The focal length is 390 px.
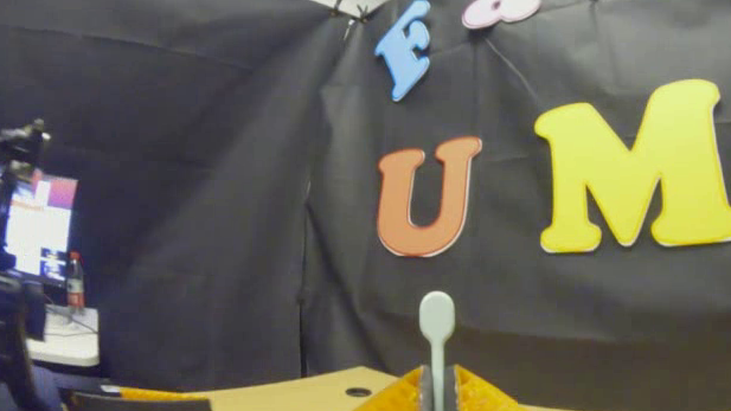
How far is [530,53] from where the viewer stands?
2.368 feet

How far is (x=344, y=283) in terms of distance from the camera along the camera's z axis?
108.4cm

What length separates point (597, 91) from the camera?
578 millimetres

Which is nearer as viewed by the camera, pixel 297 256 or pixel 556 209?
pixel 556 209

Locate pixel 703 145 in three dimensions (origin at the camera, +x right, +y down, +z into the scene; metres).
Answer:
(0.508, -0.107, 0.405)

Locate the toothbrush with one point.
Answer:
(438, 342)

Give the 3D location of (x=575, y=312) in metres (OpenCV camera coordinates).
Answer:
(0.345, 0.210, 0.549)

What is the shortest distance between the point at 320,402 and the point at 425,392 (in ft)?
2.334

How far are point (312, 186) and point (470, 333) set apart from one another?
79.8 cm

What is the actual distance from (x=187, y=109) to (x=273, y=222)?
52.8 centimetres

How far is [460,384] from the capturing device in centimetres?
12.6

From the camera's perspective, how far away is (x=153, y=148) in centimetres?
110.9

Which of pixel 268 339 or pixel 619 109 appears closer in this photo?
pixel 619 109

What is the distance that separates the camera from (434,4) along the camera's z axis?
1030 millimetres

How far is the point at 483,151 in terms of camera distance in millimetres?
789

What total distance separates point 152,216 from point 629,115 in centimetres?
129.9

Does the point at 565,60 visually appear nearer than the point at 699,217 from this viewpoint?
No

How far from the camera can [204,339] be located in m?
1.081
